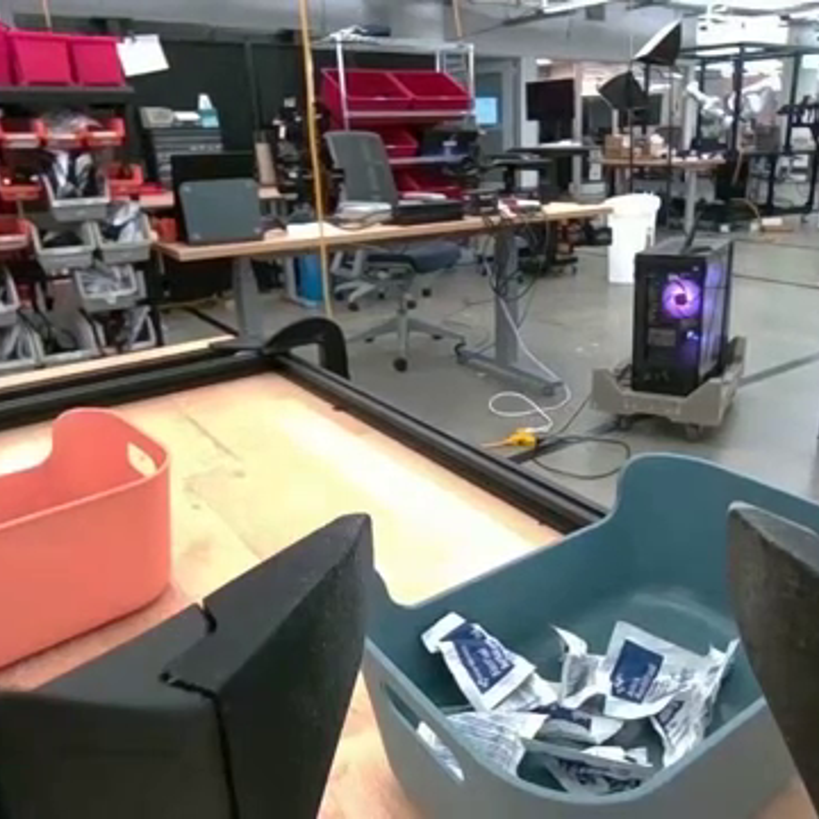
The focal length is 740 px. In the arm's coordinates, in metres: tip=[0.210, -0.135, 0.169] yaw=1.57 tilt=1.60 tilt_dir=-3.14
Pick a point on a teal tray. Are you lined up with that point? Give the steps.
Teal tray: at (654, 572)
Where the gripper would land if it went straight down: below the picture
Gap right in the picture: about 0.079 m
Gap up in the picture: about 0.240 m
Picture right, in the arm's axes = (cos(yaw), sin(yaw)) = (cos(1.57), sin(1.57)) = (0.001, 1.000)
Picture up, in the arm's axes = (-sin(yaw), cos(yaw)) = (-1.000, 0.001)
Move = gap right * picture right + gap up * picture up = 0.079 * (0.001, 1.000) + 0.240 * (-1.000, 0.001) = (-0.240, 0.079) m
Goal = tip + move = (0.210, -0.135) + (-0.240, 0.079) = (-0.030, -0.056) m
Length of the move = sqrt((-0.240)^2 + 0.079^2) = 0.253 m
Lined up (within 0.02 m)? 0.253 >= 0.02, so no
